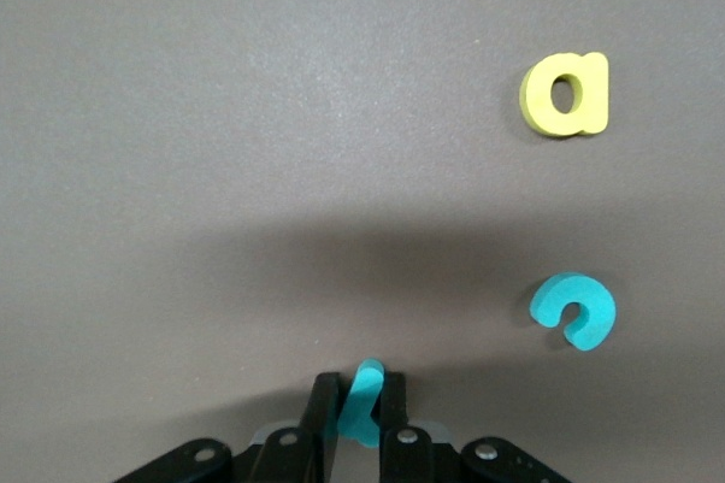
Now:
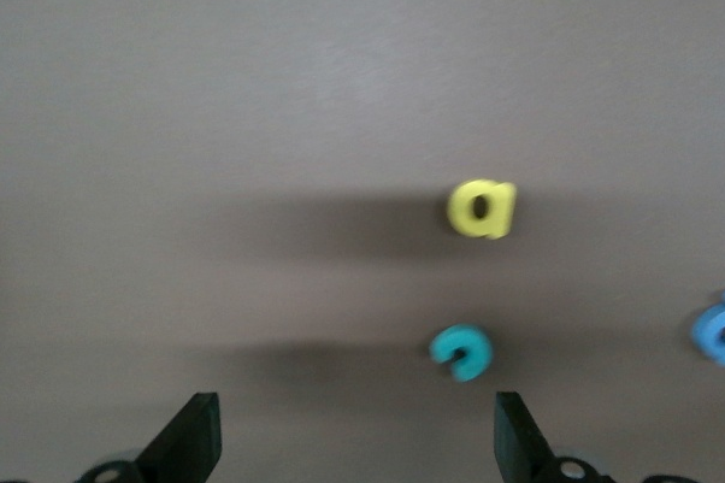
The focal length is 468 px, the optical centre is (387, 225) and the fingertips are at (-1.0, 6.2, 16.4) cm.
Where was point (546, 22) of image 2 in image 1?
out of view
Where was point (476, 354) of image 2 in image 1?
[594, 310]
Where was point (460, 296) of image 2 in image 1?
[556, 230]
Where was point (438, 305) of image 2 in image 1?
[528, 248]
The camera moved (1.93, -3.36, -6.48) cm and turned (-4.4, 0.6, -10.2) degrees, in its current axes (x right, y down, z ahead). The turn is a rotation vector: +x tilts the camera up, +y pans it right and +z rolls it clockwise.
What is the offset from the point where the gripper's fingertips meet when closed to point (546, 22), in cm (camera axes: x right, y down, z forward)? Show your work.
Match in image 1: out of view, so can't triangulate
Estimated depth ~ 19.5 cm
Right of the camera ~ 6.7 cm
Down from the camera ~ -8.6 cm
Offset = (right, down, depth) - fingertips = (6.7, -8.6, 19.5) - (-1.0, 6.2, 16.4) = (7.7, -14.8, 3.1) cm
Would closing now pinch that exact spot? no
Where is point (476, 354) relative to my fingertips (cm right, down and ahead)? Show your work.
Match in image 1: (594, 310)
Lens distortion: small
With the camera's turn undone = (594, 310) rotated by (4.4, -0.6, 10.2) degrees = (571, 307)
Shift in x = 571 - 476 = 95 px
Pixels from centre = 571 - 387 = 184 px
Depth = (focal length * move right - pixels from centre * move ahead) / shift = (468 * 1.93 - 184 * (-6.48)) / 95 = (903.24 - (-1192.32)) / 95 = 2095.56 / 95 = 22.1 cm
Right of the camera = (x - centre x) * depth / focal length = (476 - 387) * 22.1 / 468 = 4.2 cm
Down from the camera = (y - centre y) * depth / focal length = (354 - 225) * 22.1 / 468 = 6.1 cm
Offset = (right, down, depth) - fingertips = (4.2, 6.1, 22.1) - (-1.0, 6.2, 16.4) = (5.2, -0.1, 5.7) cm
Would closing now pinch that exact spot? no
